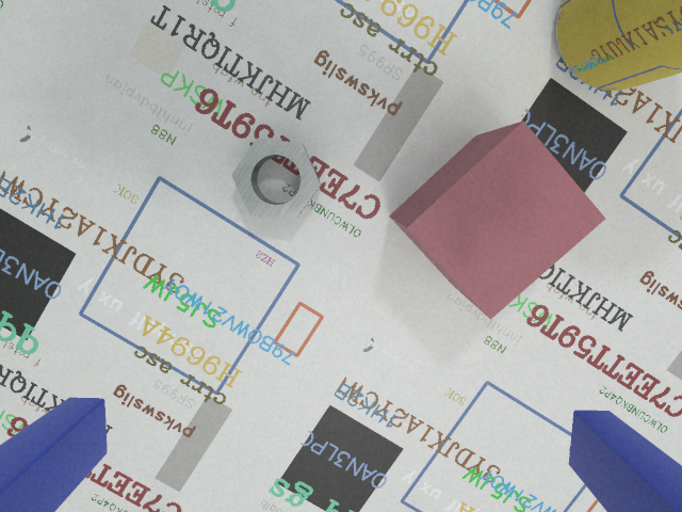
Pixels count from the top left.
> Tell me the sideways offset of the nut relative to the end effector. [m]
0.037 left
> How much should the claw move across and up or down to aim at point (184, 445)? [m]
0.076 left, 0.077 down
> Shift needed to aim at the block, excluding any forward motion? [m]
0.054 right, 0.038 up
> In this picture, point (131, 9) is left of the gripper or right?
left
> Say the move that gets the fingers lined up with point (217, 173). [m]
0.055 left, 0.054 up
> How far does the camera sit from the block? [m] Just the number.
0.169
